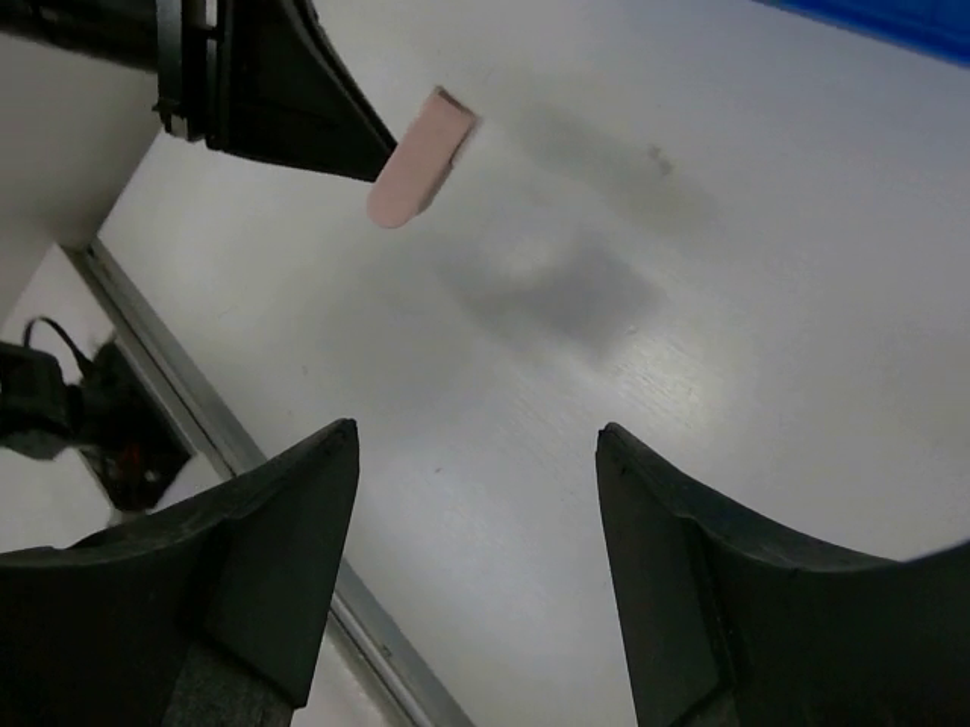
Of the two, the beige eraser and the blue tray, the one nearest the camera is the beige eraser.
Measured end to end, the beige eraser is approximately 6 centimetres.
